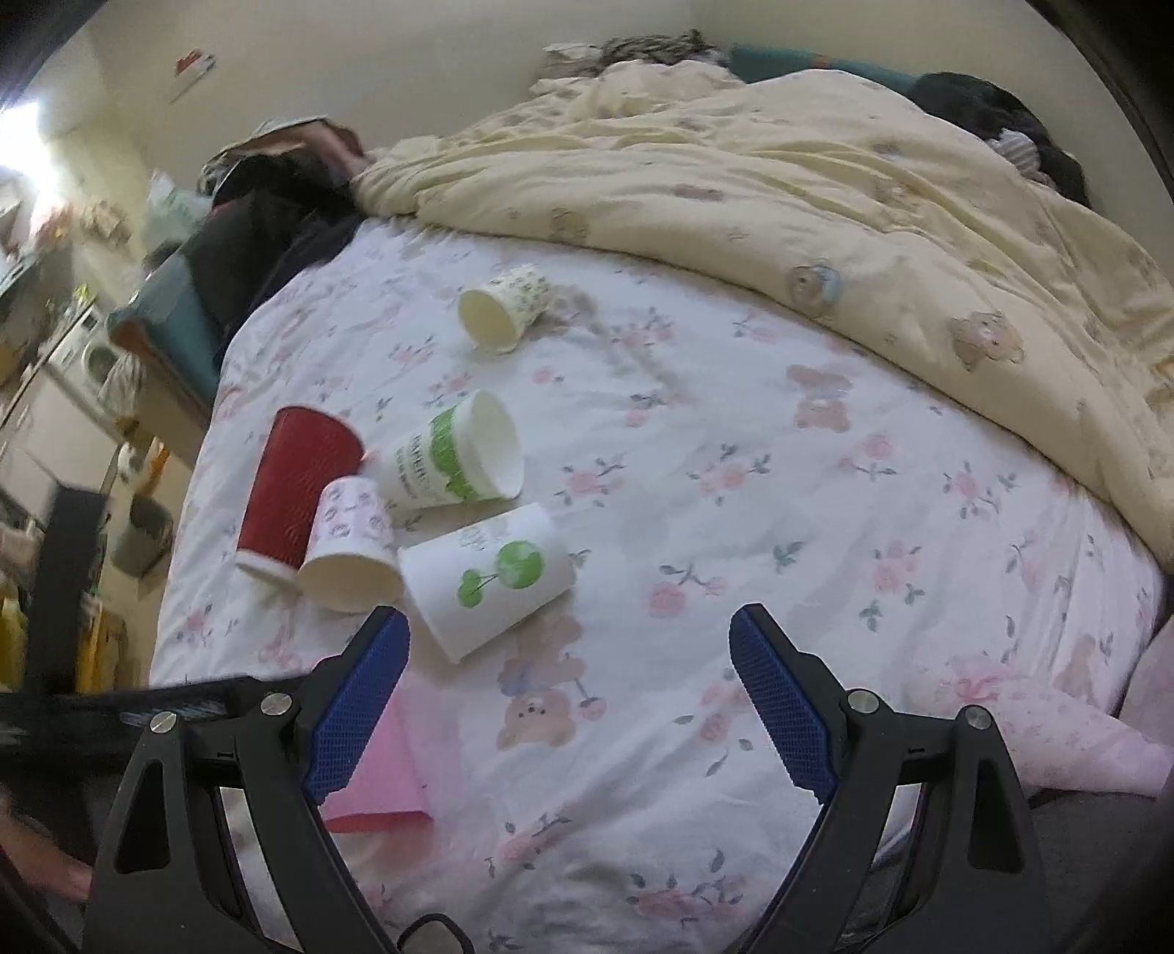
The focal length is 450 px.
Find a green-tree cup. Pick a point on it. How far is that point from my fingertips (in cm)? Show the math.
Where the fingertips would meet: at (573, 612), depth ≈ 12.9 cm
Green-tree cup: at (489, 580), depth ≈ 21.7 cm
Ahead = object depth - fingertip depth = 21.7 - 12.9 = 8.8 cm
Right of the fingertips ≈ -4.1 cm
Down from the fingertips ≈ 0.9 cm
Straight-line distance = √(ahead² + right² + down²) = √(8.8² + (-4.1)² + 0.9²) = 9.7 cm
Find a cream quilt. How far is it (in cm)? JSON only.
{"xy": [808, 191], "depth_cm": 37.6}
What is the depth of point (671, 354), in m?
0.347
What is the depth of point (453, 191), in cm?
55.6
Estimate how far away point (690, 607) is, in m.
0.239
